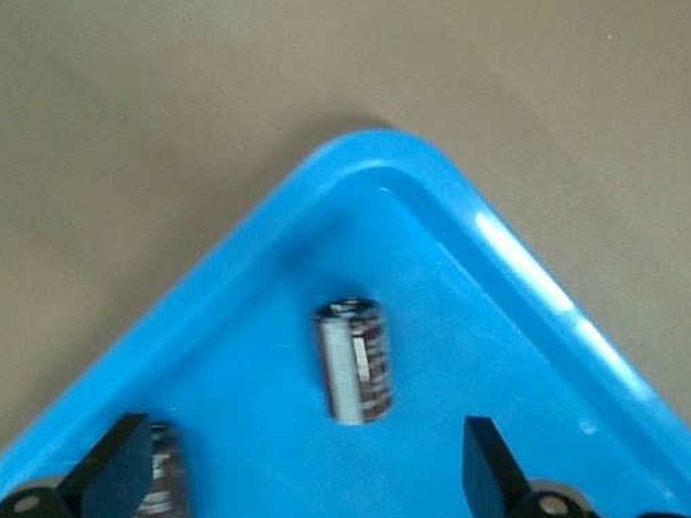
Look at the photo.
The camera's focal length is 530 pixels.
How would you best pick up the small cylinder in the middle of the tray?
Gently, gripping both sides.

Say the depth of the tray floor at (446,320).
0.239 meters

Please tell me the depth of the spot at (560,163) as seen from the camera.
0.224 meters

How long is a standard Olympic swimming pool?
50 metres.

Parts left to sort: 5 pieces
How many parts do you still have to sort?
I have 5 pieces left to sort.

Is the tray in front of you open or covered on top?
Open on top.

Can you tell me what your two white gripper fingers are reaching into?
A tray, but my fingers are black.

